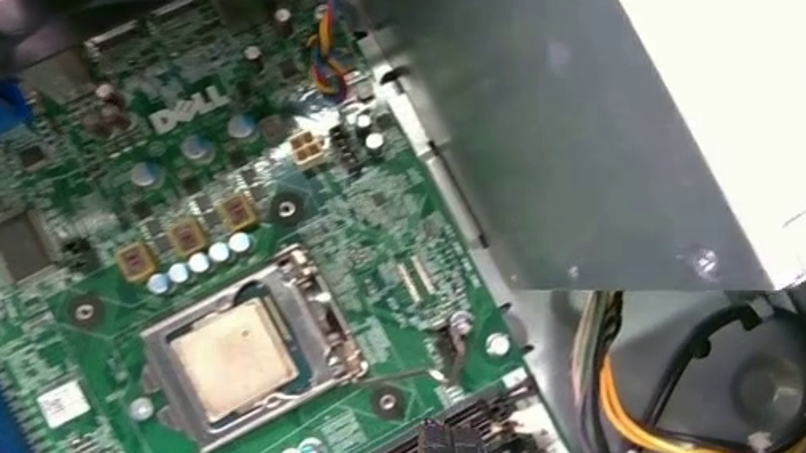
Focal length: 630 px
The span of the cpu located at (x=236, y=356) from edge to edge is 0.03m.
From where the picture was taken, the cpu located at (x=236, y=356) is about 0.21m away.
